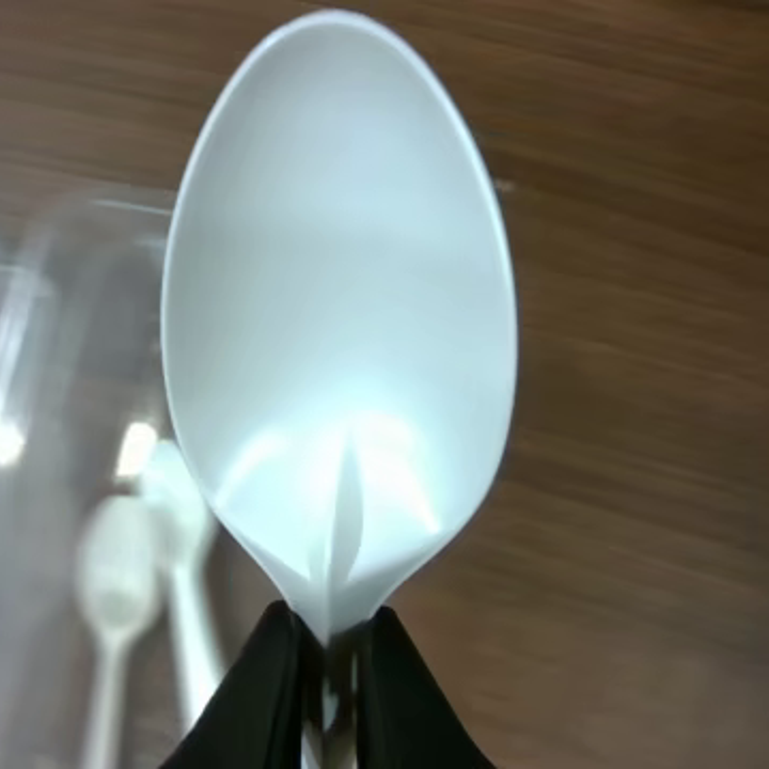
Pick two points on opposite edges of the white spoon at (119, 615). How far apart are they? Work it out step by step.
Real size: about 9.6 cm
Edge pixels: (117, 496), (122, 720)
Size in the image = sqrt((122 - 117)^2 + (720 - 496)^2) = 224 px
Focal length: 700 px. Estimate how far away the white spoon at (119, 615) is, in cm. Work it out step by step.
Depth = focal length * real size / size in the image = 700 * 9.6 / 224 = 30.0 cm
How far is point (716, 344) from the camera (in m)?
0.296
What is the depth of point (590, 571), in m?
0.289
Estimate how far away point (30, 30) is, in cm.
34.1
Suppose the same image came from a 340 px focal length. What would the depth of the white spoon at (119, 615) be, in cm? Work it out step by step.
Depth = focal length * real size / size in the image = 340 * 9.6 / 224 = 14.6 cm
